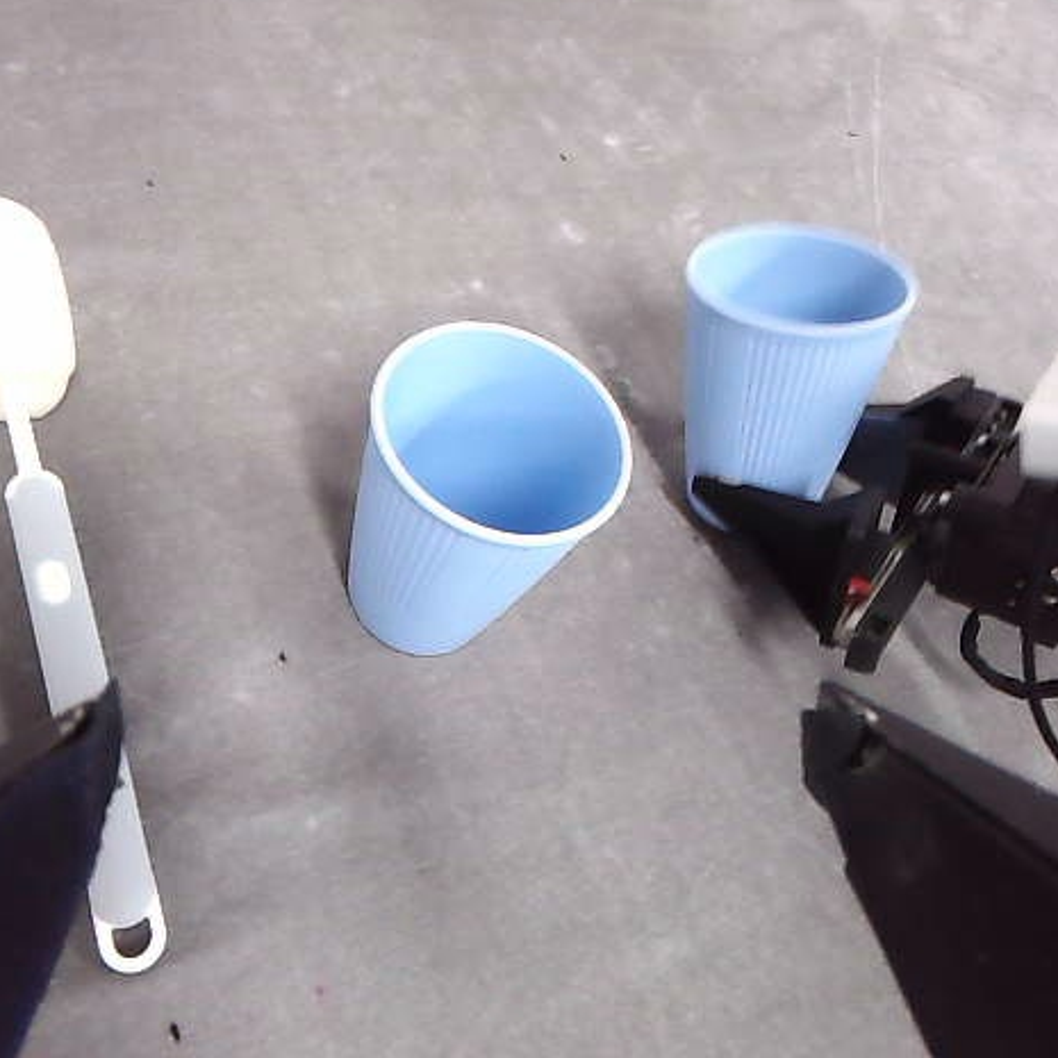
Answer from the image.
The vertical direction in the picture that takes the brush at (44, 583) to the held cup at (792, 342) is up.
The horizontal direction the held cup at (792, 342) must move in the image to reach the brush at (44, 583) is left.
